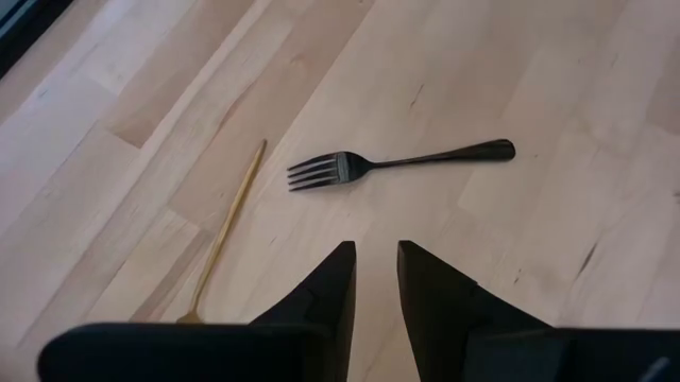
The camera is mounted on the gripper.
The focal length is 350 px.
- you're the gripper. is the gold utensil at (225,230) less than 8cm from your fingertips?
- nope
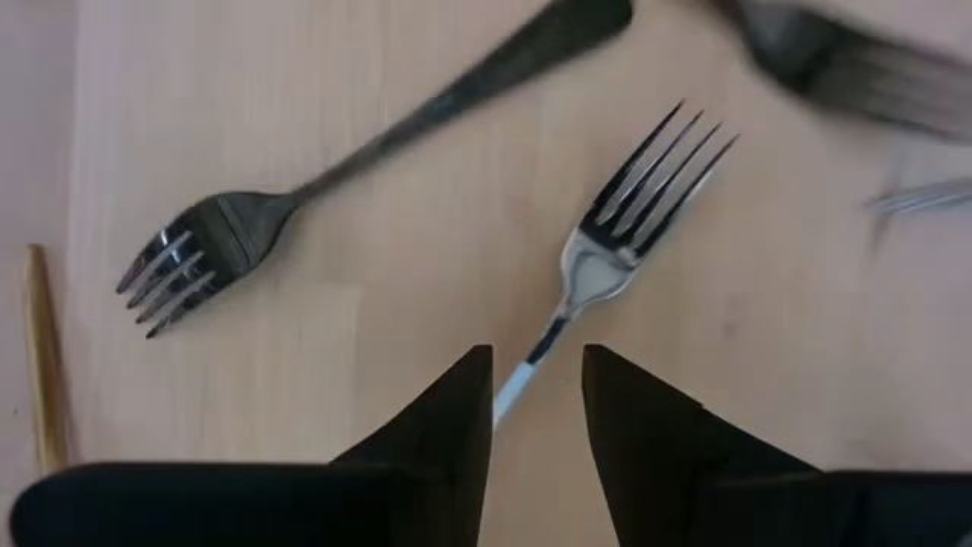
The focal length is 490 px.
- you're the gripper. is the dark fork at (289,205) less than 3.7cm from your fingertips?
- nope
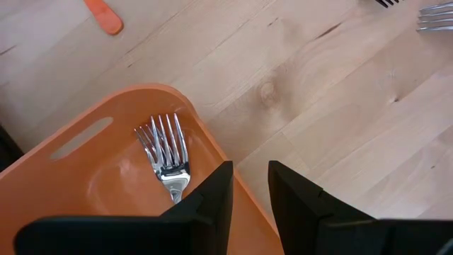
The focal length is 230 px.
- you're the gripper. is the orange tray at (85,178) less than 9.3cm from your fingertips?
- nope
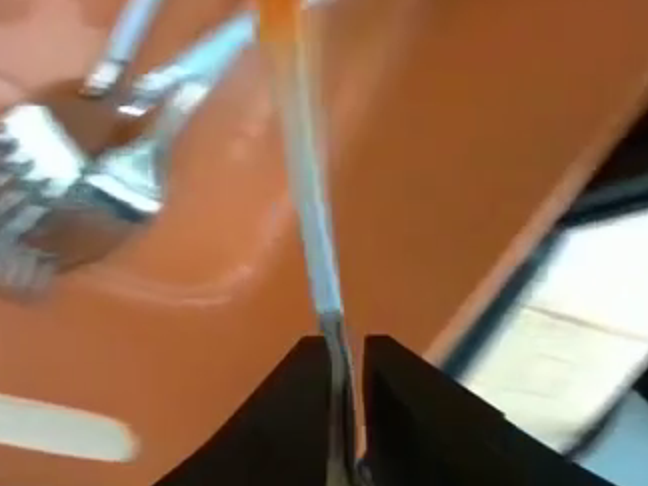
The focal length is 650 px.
- you're the gripper. is the silver forks at (27,211) less than 7cm from your fingertips?
- nope
